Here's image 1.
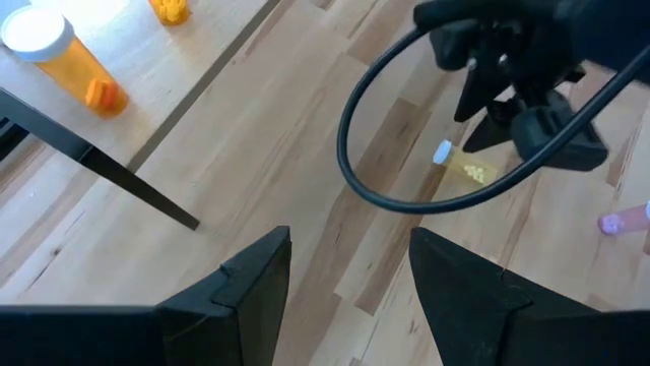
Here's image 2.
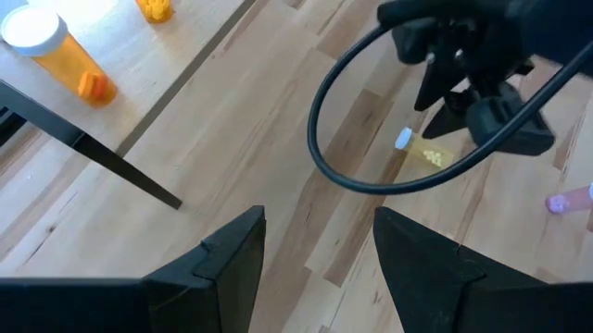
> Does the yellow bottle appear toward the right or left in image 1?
Left
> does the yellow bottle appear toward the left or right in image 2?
Left
